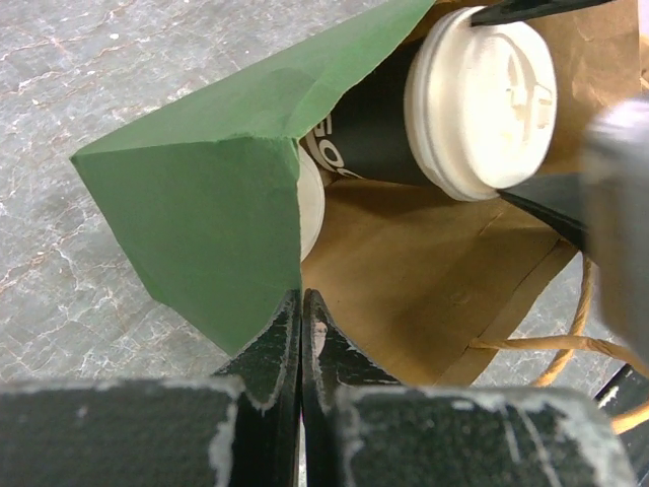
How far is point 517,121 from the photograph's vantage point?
0.210 m

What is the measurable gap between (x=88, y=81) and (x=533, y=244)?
0.413 metres

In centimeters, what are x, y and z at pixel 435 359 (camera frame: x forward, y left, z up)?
(18.2, -4.5, -4.8)

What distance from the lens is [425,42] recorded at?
0.629 feet

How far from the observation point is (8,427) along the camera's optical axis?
0.101 feet

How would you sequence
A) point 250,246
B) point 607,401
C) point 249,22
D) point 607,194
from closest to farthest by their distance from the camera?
point 607,194 < point 250,246 < point 607,401 < point 249,22

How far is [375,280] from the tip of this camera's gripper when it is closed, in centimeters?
9.8

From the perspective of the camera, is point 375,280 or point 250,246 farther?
point 375,280

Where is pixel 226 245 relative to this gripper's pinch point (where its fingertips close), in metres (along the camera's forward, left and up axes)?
(0.002, 0.026, 0.019)

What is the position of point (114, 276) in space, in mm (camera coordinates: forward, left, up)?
(340, 167, -26)

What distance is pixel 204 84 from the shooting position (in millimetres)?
445

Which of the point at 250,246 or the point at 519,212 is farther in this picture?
the point at 519,212

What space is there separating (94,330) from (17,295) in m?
0.063

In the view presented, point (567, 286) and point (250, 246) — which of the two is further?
point (567, 286)

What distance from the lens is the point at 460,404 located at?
0.108 feet

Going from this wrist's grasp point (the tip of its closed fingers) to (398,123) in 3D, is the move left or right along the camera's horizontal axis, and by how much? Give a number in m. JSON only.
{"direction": "right", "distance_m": 0.042}

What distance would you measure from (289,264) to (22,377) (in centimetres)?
27.4

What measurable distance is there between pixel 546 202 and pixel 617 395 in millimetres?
326

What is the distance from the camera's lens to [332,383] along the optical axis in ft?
0.247

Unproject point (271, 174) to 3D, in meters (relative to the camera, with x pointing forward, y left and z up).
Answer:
(0.113, 0.014, 0.018)

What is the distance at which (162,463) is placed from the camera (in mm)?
30

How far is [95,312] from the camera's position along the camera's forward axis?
325 millimetres

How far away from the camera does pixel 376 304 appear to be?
22.6cm

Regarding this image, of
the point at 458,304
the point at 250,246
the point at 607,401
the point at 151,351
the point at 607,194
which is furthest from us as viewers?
the point at 607,401

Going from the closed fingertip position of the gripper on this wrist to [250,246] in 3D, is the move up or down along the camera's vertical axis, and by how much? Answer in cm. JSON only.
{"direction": "up", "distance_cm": 1.8}

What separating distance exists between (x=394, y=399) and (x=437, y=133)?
0.177m

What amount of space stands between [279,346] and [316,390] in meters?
0.025
